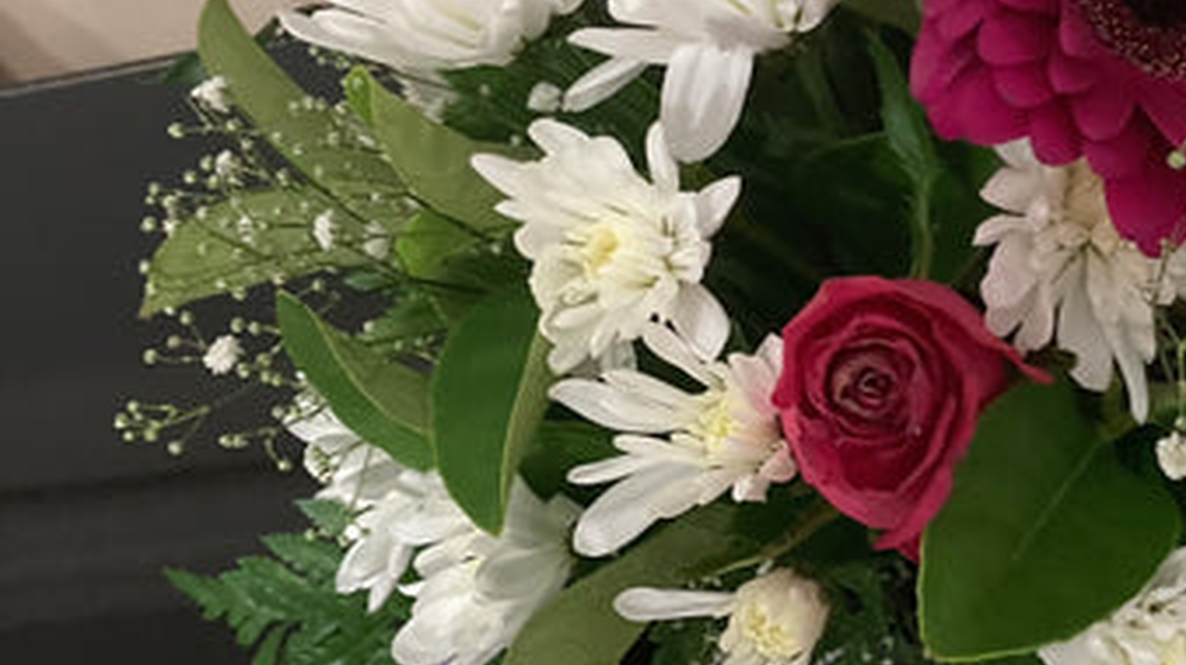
**Question:** If I'm looking through this camera, how far away is the red rose located at [886, 397]?
A: 937 millimetres
B: 428 millimetres
C: 634 millimetres
**Answer:** B

**Question:** the depth at pixel [942, 463]?
A: 431 millimetres
B: 1715 millimetres
C: 860 millimetres
D: 3422 millimetres
**Answer:** A

**Question:** Which is the more distant of pixel [718, 96] and pixel [68, 610]?
A: pixel [68, 610]
B: pixel [718, 96]
**Answer:** A

**Question:** Compute the depth of pixel [264, 96] in camera coordinates.
A: 337 millimetres
B: 1238 millimetres
C: 520 millimetres
D: 802 millimetres
**Answer:** C

**Question:** Find the distance between the red rose located at [886, 397] and pixel [718, 96].
A: 114 millimetres
B: 27 millimetres
C: 55 millimetres
**Answer:** C

**Question:** How far are pixel [942, 463] and pixel [264, 96] from each other?
A: 167 millimetres
B: 721 millimetres
C: 347 millimetres
**Answer:** A

